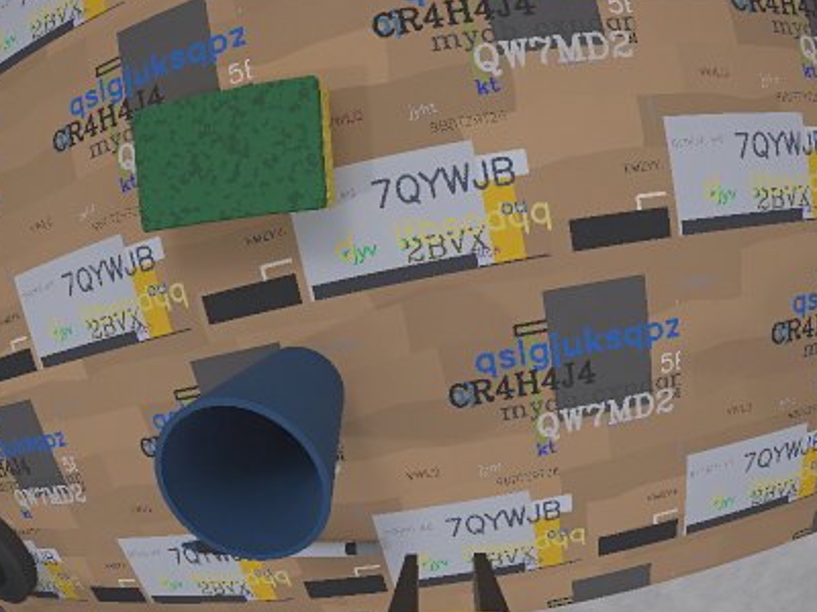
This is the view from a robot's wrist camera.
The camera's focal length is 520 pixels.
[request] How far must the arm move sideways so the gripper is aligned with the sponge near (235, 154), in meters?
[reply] 0.089 left
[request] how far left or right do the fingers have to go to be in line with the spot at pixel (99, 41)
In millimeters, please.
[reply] 183 left
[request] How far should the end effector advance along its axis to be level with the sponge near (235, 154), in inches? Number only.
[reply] 4.3
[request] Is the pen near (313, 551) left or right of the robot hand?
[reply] left
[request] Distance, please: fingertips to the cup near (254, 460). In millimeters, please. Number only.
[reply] 132
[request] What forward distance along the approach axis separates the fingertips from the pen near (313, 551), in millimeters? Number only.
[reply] 125
